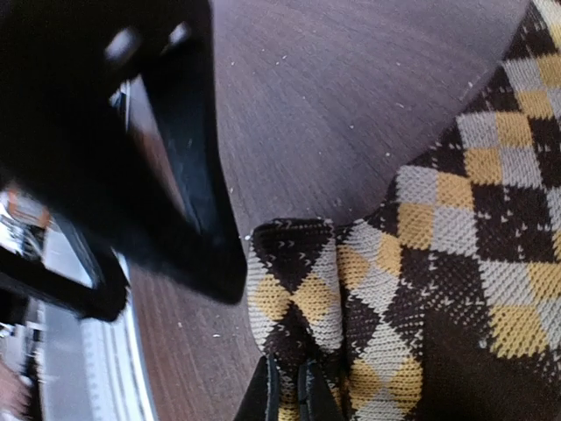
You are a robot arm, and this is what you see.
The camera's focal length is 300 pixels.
does the spot at (x=311, y=27) sit closer to the lens than the spot at (x=348, y=216) does
Answer yes or no. No
does the spot at (x=257, y=375) sit closer to the lens than the spot at (x=331, y=153) does
Answer yes or no. Yes
does the spot at (x=339, y=385) sit closer to the lens than the spot at (x=399, y=96) does
Answer yes or no. Yes
How much distance separates the camera from the spot at (x=342, y=193)? 11 cm
How far would I have to move to get from the spot at (x=311, y=27) to the spot at (x=399, y=96) in a straight line? 9 cm
